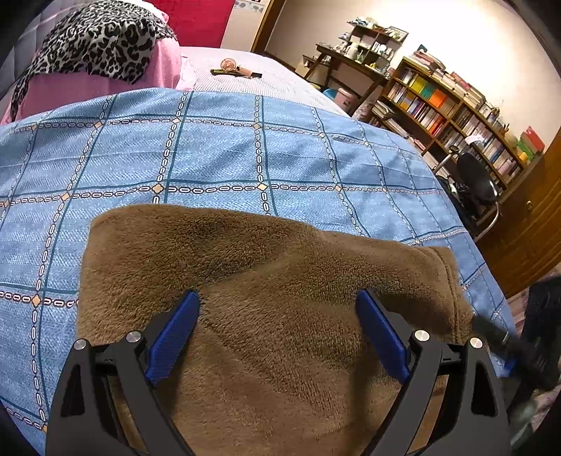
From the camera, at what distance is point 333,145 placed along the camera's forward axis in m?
0.376

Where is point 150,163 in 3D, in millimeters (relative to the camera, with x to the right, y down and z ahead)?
(-161, -86, 230)

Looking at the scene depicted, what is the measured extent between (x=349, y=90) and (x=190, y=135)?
9.874 ft

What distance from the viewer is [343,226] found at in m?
0.287

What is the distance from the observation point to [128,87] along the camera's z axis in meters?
0.446

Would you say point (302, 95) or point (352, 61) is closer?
point (302, 95)

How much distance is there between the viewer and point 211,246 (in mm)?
140

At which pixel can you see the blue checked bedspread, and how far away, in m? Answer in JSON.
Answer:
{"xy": [245, 154], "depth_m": 0.289}

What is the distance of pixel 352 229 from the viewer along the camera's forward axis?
289mm

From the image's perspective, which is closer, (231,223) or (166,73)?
(231,223)

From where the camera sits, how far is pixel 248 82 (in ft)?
3.291

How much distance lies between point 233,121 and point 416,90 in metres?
2.339

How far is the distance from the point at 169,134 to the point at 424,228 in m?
0.480

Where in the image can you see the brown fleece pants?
(266, 301)

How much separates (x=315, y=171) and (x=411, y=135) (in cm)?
214.2

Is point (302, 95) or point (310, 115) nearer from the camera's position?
point (310, 115)

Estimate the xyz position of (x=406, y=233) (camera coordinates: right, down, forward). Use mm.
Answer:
(226, 3, 331)

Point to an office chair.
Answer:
[477, 182]

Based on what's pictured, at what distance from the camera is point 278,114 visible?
0.358m

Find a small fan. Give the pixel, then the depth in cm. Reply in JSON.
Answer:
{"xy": [235, 68], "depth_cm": 100.5}

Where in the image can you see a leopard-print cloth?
(94, 46)

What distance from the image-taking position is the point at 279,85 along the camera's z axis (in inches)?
44.55
